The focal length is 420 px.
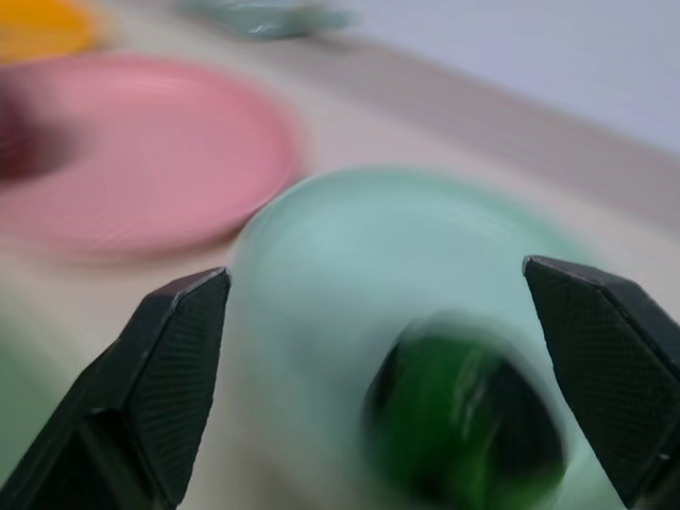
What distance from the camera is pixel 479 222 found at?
0.828ft

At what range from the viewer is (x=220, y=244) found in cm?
20.4

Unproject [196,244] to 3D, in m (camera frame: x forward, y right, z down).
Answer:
(0.198, -0.065, -0.004)

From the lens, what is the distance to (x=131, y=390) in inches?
2.28

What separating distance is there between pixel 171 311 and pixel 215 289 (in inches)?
0.82

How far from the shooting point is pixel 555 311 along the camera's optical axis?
3.48 inches

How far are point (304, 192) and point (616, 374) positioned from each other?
0.18 metres

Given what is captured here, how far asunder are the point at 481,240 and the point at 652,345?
18.8 cm

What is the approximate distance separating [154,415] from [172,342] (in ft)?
0.04

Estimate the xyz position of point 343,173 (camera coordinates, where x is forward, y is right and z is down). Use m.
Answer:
(0.246, 0.006, -0.047)

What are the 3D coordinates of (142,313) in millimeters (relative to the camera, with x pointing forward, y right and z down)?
(70, -32, 10)

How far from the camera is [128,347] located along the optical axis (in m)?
0.06

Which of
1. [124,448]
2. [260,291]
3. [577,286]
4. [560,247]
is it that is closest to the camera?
[124,448]

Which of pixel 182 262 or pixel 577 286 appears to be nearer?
pixel 577 286

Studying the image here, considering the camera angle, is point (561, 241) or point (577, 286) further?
point (561, 241)

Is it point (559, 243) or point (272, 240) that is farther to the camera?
point (559, 243)

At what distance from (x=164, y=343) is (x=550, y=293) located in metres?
0.08

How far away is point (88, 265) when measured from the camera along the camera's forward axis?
0.618 feet

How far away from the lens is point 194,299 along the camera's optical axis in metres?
0.08

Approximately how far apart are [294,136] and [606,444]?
0.23 meters

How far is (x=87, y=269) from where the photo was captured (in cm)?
18.7

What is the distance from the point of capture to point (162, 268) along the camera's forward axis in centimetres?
19.3

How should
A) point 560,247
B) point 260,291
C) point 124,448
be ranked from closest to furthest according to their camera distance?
point 124,448 < point 260,291 < point 560,247
